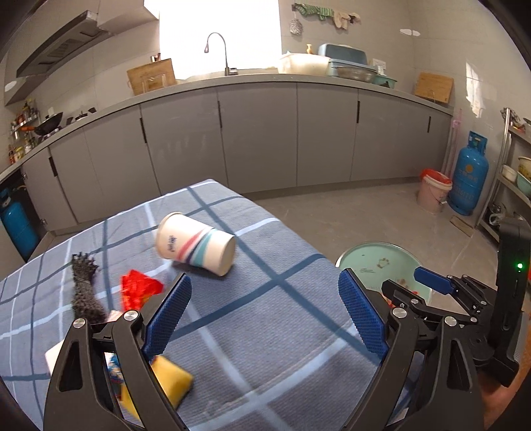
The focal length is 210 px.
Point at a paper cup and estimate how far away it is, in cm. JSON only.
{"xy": [185, 240], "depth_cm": 22.3}
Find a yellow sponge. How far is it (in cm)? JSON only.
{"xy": [176, 382], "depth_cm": 11.6}
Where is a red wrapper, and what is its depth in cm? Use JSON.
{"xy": [139, 286], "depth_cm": 18.8}
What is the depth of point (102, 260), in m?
0.259
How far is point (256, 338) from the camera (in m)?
0.178
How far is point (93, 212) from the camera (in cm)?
108.5
